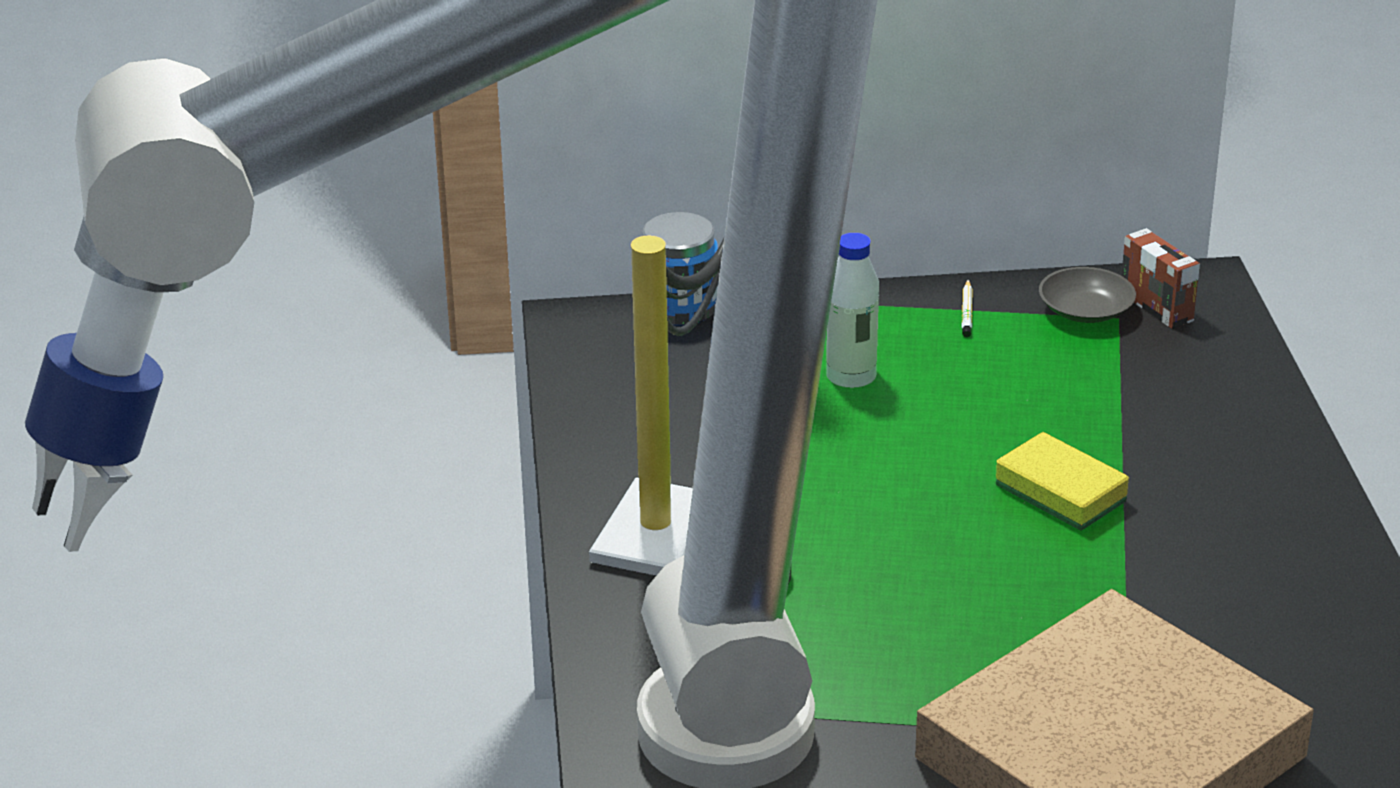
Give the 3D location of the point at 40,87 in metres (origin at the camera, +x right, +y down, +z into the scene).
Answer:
(-1.140, -0.530, 4.532)

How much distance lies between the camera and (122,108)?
171.7cm

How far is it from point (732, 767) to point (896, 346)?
0.673 meters

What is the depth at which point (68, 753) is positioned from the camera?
308.7cm

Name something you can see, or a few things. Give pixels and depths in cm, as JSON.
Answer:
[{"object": "pencil", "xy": [967, 310], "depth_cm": 263.8}, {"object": "bottle", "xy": [853, 315], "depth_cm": 249.4}]

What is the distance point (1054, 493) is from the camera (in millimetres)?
2346

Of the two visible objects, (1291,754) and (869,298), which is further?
(869,298)

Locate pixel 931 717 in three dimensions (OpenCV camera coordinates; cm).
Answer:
(18.2, 25.4, 205.6)

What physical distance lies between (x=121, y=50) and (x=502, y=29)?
3.106m

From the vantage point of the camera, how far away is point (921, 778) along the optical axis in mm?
2072

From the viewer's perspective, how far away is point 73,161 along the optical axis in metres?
4.307

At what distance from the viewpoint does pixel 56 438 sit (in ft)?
5.852

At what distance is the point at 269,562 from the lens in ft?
11.129

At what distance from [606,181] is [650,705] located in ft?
2.730

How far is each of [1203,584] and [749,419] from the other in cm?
56.3

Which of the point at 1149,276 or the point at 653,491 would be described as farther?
the point at 1149,276

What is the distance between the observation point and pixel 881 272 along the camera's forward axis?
2873 millimetres

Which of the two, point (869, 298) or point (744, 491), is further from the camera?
point (869, 298)
